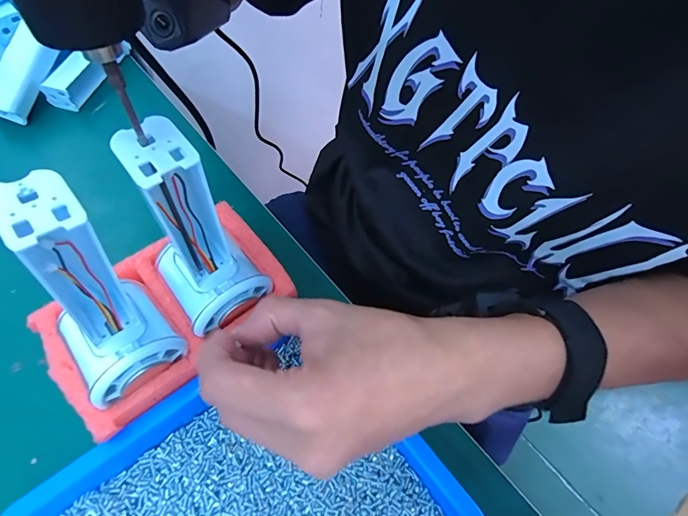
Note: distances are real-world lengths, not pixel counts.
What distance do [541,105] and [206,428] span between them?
270 millimetres

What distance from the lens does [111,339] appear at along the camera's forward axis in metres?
0.205

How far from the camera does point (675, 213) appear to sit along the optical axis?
205 mm

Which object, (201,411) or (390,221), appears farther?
(390,221)

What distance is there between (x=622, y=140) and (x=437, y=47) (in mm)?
109

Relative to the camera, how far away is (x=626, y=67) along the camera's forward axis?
179 mm

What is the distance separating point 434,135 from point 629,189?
11.9 cm

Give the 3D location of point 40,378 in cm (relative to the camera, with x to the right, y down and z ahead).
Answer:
(-26.6, 10.5, 33.2)

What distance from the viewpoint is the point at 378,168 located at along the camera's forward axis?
1.074ft

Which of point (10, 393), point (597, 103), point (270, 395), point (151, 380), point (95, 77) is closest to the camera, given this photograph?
point (270, 395)

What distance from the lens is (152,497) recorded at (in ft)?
0.737

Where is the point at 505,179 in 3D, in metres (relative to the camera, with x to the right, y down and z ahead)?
(0.101, -0.049, 0.258)

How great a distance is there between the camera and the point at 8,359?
320 mm

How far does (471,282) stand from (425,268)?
36mm

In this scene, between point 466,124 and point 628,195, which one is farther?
point 466,124

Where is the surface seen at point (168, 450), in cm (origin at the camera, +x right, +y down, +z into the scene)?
(-10.7, 11.7, 23.6)

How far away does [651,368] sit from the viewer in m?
0.231

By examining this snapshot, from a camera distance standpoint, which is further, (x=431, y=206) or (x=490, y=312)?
(x=431, y=206)

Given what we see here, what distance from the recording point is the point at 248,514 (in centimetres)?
22.3

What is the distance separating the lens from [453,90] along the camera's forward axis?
0.251 meters

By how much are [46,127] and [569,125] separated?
0.441 m

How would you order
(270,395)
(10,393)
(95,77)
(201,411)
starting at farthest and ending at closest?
(95,77), (10,393), (201,411), (270,395)

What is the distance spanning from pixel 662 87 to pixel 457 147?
116mm
